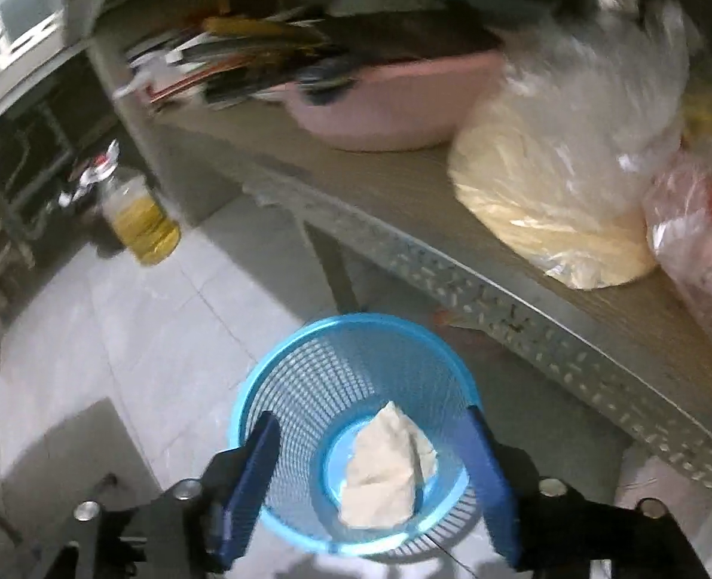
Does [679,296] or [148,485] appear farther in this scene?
[148,485]

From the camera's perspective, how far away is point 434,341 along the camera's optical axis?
1.186 ft

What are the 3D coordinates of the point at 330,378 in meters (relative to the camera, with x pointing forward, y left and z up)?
(0.453, 0.032, -0.111)

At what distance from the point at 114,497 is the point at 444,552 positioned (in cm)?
62.2

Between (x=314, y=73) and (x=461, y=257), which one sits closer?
(x=314, y=73)

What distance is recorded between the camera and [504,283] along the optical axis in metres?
0.207

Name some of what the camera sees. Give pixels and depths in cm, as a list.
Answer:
- pink basin (389, 112): 27.8 cm

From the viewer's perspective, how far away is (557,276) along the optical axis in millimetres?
197

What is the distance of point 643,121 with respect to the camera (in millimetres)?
134

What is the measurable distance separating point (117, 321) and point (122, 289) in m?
0.125

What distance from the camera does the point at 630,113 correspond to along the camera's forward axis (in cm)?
14.0

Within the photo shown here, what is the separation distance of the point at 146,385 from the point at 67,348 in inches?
17.21

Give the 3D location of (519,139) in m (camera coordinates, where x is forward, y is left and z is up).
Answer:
(0.204, -0.102, 0.098)

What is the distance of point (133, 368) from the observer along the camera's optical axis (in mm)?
722

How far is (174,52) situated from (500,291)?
25.66 inches

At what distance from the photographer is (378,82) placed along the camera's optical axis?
24.6 cm

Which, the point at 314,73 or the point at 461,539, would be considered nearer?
the point at 314,73

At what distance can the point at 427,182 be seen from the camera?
0.932 ft
